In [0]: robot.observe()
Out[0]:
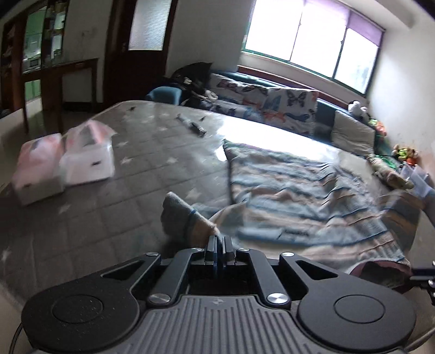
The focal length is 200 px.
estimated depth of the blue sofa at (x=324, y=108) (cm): 186
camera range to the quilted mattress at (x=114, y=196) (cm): 27
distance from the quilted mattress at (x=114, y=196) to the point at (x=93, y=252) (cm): 10
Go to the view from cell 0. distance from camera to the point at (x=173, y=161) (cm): 37
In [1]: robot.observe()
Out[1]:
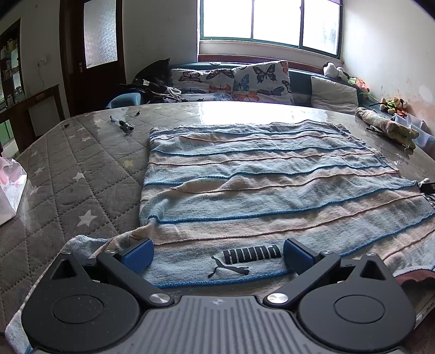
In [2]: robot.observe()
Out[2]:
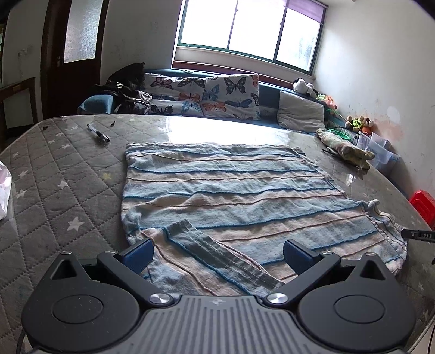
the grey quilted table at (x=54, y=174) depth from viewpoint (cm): 27
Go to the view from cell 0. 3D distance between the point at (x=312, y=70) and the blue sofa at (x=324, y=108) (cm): 97
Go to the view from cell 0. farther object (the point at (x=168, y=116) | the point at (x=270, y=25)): point at (x=270, y=25)
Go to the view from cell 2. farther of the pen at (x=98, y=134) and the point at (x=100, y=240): pen at (x=98, y=134)
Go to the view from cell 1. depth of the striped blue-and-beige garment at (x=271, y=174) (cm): 24
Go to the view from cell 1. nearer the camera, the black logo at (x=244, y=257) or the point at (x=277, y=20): black logo at (x=244, y=257)
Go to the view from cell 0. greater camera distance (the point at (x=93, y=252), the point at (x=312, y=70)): point at (x=312, y=70)
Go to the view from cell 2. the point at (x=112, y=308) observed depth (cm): 5
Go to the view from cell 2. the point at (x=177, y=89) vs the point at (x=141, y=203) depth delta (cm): 141
